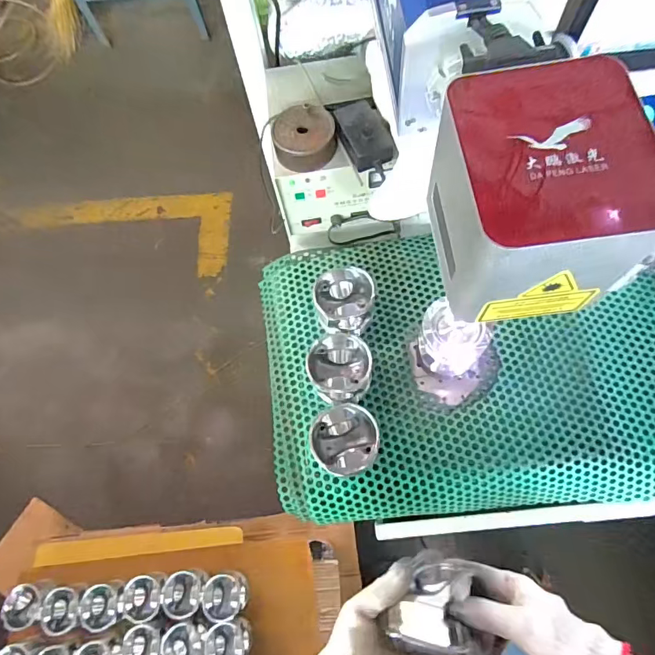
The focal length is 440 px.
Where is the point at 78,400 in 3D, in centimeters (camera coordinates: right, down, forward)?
(-79.7, 23.5, 141.8)

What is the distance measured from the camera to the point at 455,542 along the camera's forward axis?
1208 mm

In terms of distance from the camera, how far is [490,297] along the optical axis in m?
0.266

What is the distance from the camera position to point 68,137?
6.279 feet

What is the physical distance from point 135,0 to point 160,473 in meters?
1.823

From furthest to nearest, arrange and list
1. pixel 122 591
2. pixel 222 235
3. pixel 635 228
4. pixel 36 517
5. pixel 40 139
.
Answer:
pixel 40 139
pixel 222 235
pixel 36 517
pixel 122 591
pixel 635 228

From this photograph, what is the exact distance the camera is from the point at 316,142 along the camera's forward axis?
55.4 centimetres

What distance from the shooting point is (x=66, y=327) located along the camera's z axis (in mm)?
1469

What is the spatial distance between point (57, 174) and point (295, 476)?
1.970m

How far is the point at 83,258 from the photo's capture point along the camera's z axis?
4.887ft

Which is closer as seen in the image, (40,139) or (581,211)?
(581,211)

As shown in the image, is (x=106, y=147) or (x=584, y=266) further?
(x=106, y=147)

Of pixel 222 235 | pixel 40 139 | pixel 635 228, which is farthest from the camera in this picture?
pixel 40 139

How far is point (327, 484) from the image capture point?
55.1 cm

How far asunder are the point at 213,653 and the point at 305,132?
91.0 cm

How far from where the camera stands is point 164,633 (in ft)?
2.758

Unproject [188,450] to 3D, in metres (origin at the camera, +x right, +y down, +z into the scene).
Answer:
(-0.415, 0.367, 1.325)

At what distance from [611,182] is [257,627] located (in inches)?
38.51

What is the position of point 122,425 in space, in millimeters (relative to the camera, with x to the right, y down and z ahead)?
(-645, 309, 1395)

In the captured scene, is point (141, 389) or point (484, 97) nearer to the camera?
point (484, 97)

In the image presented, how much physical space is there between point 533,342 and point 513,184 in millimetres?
420

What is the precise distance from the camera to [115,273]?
4.933 ft

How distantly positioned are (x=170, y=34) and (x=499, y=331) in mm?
1926
